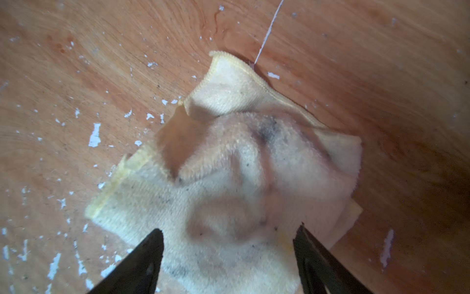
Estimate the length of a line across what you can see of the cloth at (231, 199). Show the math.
True size ≈ 15.3 cm
Opposite edges: (175, 277), (299, 107)
Size in pixels = √((299 − 175)² + (277 − 107)²) = 210 px
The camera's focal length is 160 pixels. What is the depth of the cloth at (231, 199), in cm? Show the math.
Depth = focal length × true size / size in pixels = 160 × 15.3 / 210 = 11.7 cm
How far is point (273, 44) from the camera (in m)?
0.14
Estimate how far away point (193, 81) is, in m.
0.14
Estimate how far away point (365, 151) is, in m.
0.14
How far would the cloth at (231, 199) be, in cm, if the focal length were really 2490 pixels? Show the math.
Depth = focal length × true size / size in pixels = 2490 × 15.3 / 210 = 181.4 cm
